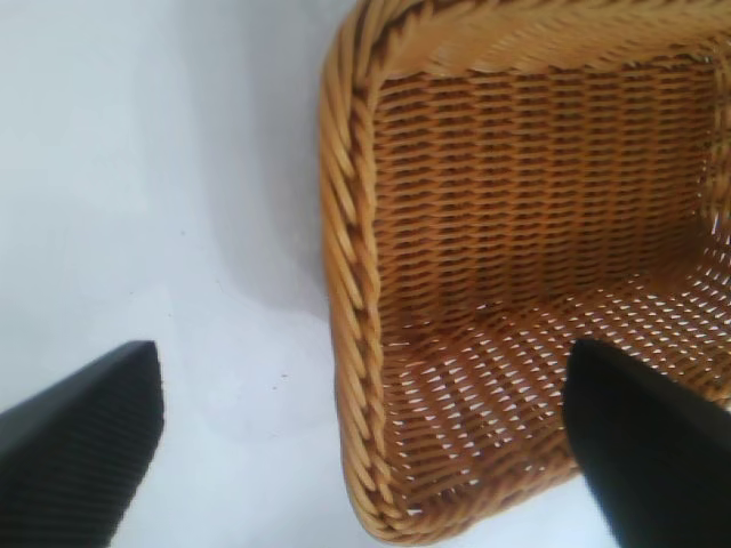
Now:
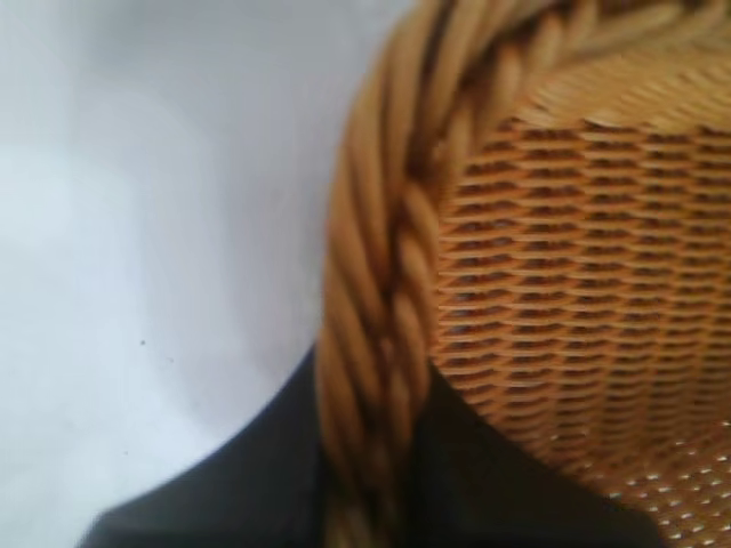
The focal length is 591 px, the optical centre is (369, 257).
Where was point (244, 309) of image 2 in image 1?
[240, 203]
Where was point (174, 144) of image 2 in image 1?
[194, 80]
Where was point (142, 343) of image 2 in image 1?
[168, 224]
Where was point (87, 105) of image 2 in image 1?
[138, 50]
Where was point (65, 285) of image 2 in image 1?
[118, 178]
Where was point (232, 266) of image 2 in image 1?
[232, 170]
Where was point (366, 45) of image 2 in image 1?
[323, 16]
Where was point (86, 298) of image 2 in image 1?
[132, 188]
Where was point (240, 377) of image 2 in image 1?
[236, 255]
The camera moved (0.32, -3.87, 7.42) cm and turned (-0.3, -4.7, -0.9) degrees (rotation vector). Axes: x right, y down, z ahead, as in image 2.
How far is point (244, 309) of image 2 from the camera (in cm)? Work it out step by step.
Same point in image 1: (240, 203)
Lens distortion: small
Without the rotation = (240, 203) rotated by (0.3, 4.7, 0.9) degrees = (291, 199)
Parallax in y = 199 - 309 = -110 px
Pixels from centre = 199 - 257 = -58 px
Depth = (focal length * move down - pixels from centre * move ahead) / parallax = (591 * (-3.87) - (-58) * 7.42) / (-110) = (-2287.17 - (-430.36)) / (-110) = -1856.81 / (-110) = 16.9 cm
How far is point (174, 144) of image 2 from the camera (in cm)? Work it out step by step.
Same point in image 1: (194, 80)
Lens distortion: small
Without the rotation = (194, 80) rotated by (0.3, 4.7, 0.9) degrees = (248, 78)
Parallax in x = 248 - 174 = 74 px
Pixels from centre = 248 - 369 = -121 px
Depth = (focal length * move right - pixels from centre * move ahead) / parallax = (591 * 0.32 - (-121) * 7.42) / 74 = (189.12 - (-897.82)) / 74 = 1086.94 / 74 = 14.7 cm
